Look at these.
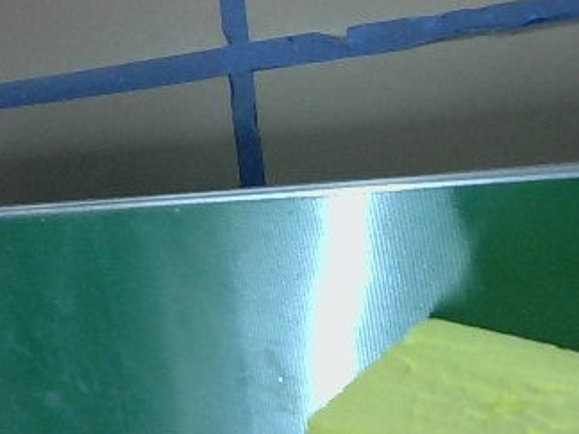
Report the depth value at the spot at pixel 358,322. The spot at pixel 358,322 sits about 19.6 cm away.
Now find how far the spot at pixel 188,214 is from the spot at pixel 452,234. They're about 7.1 cm apart.
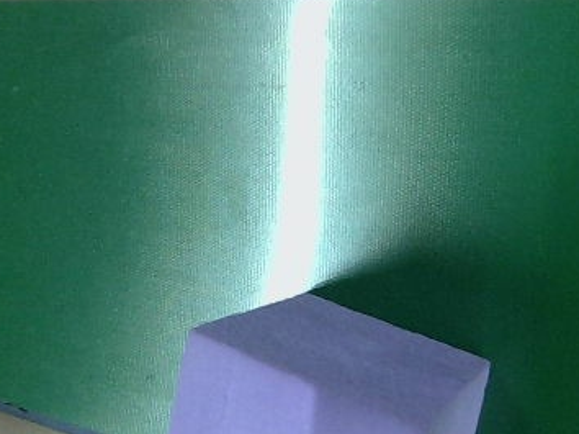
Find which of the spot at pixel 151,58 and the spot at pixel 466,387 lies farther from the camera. My answer is the spot at pixel 151,58.
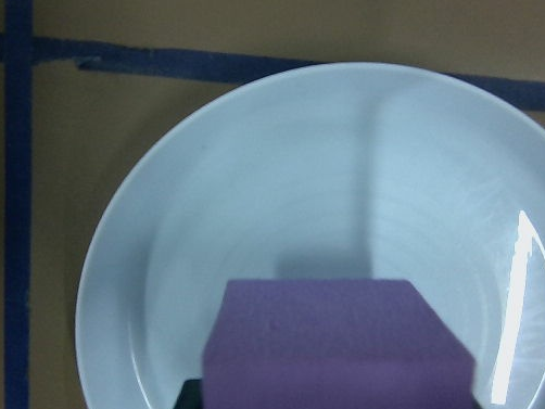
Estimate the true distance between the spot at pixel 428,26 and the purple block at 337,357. It comes to 12.6 cm.
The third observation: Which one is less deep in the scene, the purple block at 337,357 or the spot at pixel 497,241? the purple block at 337,357
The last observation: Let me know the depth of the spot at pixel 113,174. It's roughly 19.0 cm from the lens.
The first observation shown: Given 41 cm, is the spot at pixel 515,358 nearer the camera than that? Yep.
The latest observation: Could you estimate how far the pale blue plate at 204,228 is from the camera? It's 18.9 cm away.
